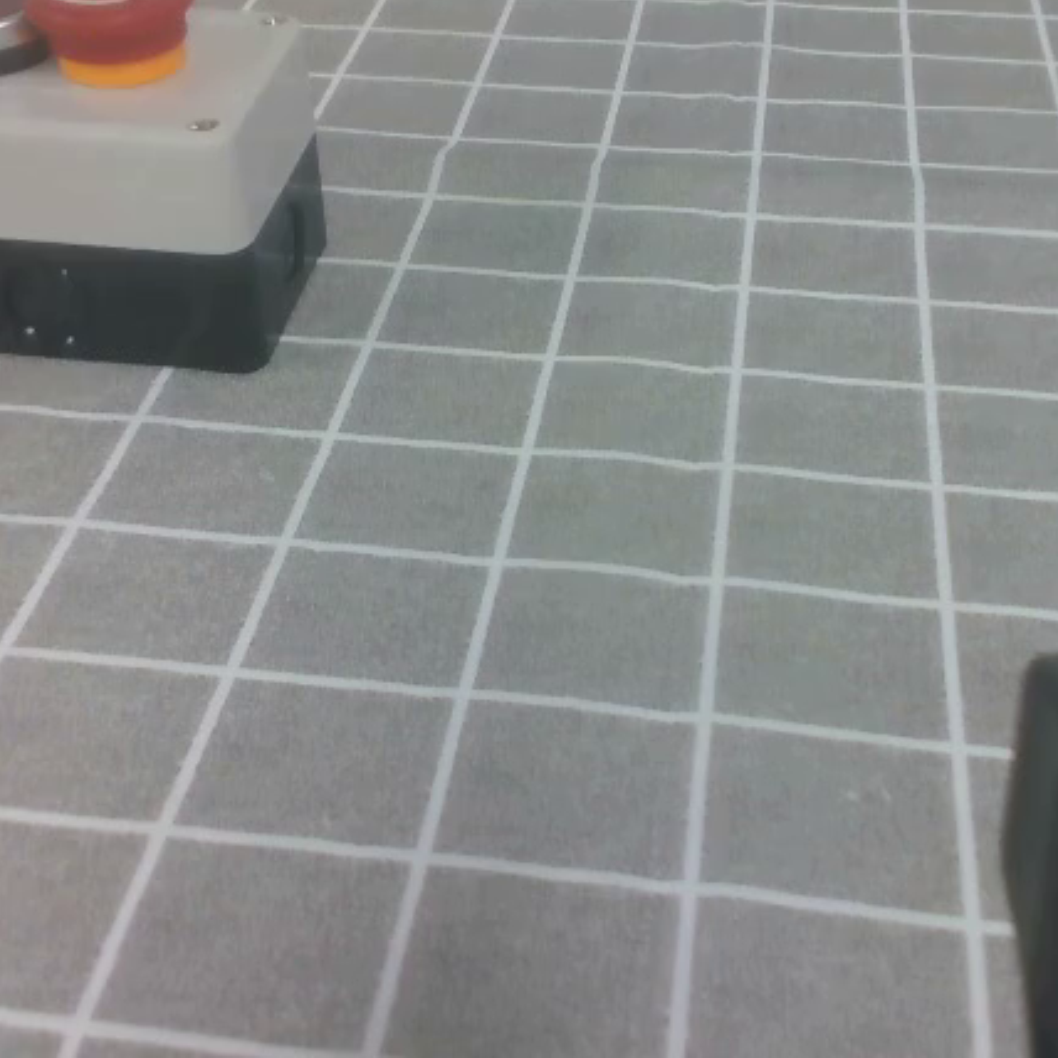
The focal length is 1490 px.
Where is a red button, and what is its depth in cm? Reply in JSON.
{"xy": [102, 8], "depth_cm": 34.9}
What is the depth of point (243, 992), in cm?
24.8
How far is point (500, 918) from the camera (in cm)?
25.7
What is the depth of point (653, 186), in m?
0.450
